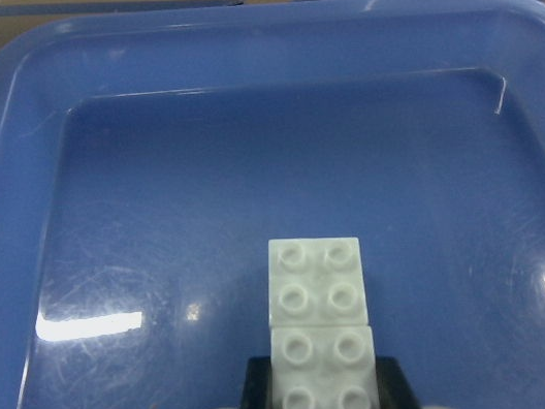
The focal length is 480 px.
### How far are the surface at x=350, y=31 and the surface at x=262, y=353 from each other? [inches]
6.0

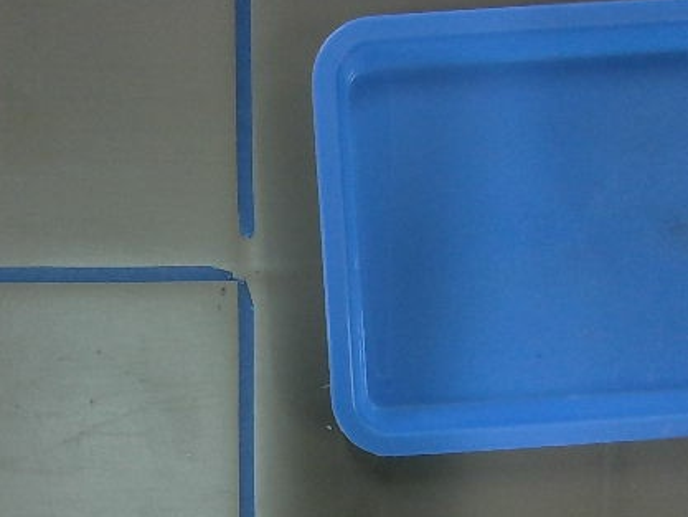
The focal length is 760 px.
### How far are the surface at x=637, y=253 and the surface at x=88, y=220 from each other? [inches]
14.0

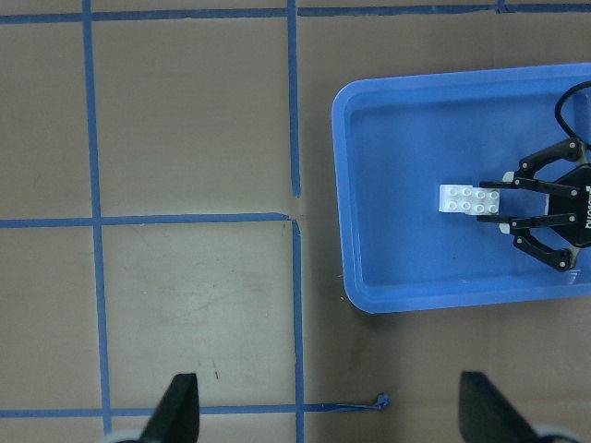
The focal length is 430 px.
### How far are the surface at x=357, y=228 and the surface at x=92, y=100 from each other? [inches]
13.8

